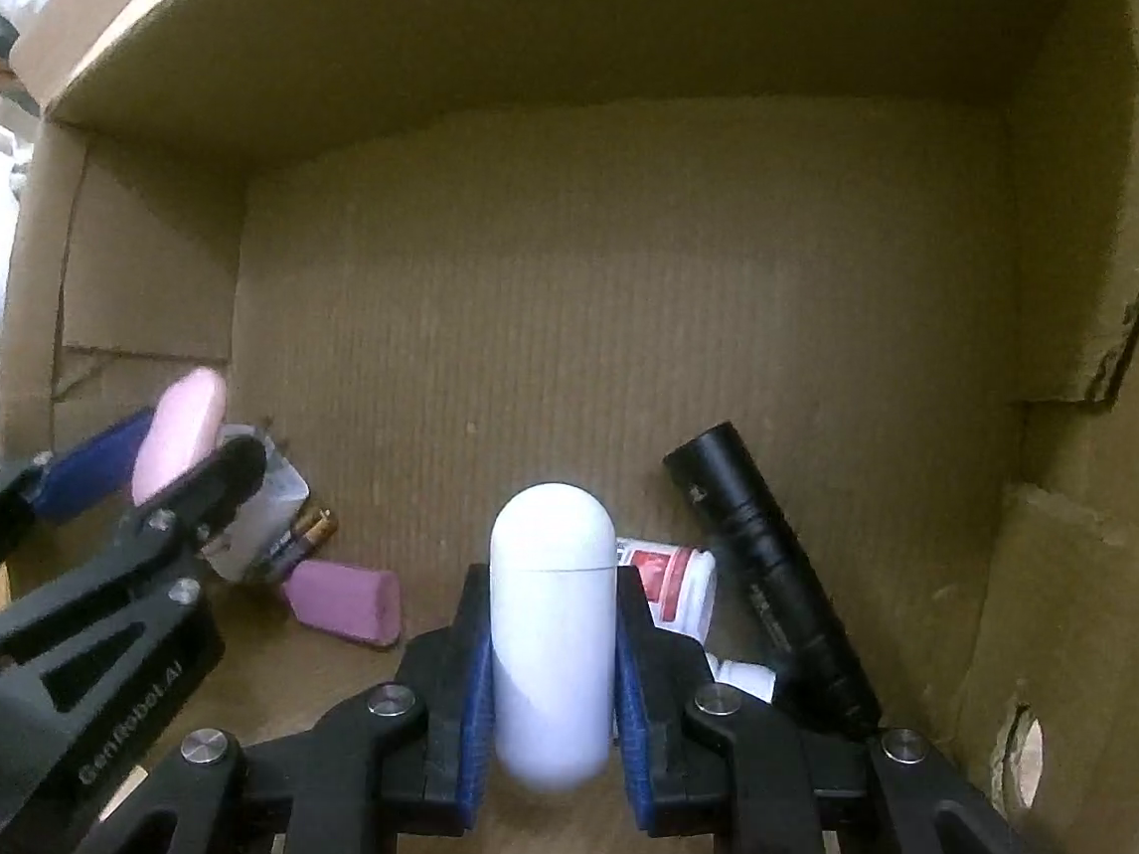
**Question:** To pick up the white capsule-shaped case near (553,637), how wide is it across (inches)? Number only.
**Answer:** 0.8

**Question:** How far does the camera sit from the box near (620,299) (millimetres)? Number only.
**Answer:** 161

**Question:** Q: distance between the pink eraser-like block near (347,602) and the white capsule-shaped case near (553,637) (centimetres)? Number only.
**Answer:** 11.6

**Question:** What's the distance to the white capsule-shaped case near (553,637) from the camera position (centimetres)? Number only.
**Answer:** 9.4

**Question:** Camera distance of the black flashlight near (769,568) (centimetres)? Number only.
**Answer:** 13.1

